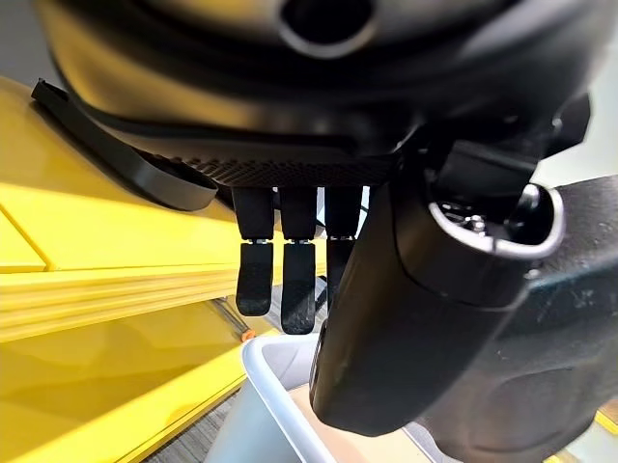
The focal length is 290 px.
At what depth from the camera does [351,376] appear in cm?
7.1

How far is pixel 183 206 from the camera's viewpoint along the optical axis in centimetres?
36.8

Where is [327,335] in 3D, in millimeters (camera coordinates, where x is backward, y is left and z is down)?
(-79, -2, 24)

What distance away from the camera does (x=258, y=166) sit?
7.6 cm

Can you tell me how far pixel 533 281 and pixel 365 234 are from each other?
3.8 cm

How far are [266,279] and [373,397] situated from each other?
8.4 centimetres

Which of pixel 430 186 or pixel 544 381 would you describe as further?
pixel 544 381

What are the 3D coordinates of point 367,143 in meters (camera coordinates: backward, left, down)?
(-0.055, -0.008, -0.019)

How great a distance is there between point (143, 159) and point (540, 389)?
388mm

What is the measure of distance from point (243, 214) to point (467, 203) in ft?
0.331

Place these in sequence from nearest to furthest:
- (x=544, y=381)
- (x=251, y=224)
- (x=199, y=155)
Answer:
(x=199, y=155) < (x=544, y=381) < (x=251, y=224)

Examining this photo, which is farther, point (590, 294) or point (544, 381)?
point (544, 381)

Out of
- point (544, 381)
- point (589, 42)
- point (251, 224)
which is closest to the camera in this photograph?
point (589, 42)

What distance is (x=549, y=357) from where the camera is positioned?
7.5cm

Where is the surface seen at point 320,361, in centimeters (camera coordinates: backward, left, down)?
(-8.4, 0.1, 3.3)

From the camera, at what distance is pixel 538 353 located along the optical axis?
2.84 inches

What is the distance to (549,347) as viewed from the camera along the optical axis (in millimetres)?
73

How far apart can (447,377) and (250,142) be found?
0.210ft

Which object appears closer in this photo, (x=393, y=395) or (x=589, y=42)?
(x=589, y=42)

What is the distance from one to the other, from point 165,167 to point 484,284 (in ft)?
1.357

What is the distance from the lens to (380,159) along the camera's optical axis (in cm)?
6.2

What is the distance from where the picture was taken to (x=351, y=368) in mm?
70

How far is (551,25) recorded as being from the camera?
3.7 centimetres
